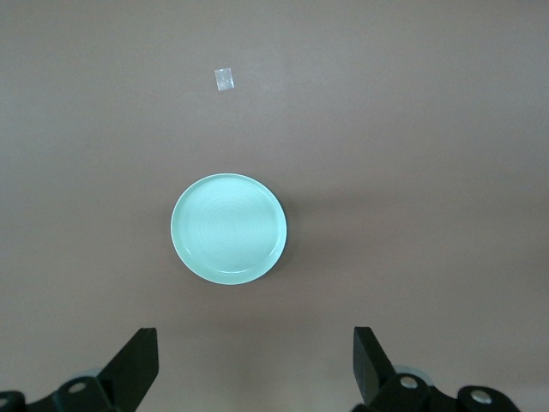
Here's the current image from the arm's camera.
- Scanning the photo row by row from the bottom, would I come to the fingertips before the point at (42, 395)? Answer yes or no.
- No.
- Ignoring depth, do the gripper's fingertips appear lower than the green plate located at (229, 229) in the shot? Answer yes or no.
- Yes.
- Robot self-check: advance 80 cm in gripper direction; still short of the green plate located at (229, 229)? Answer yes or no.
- No.
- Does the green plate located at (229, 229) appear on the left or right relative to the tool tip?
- Left.
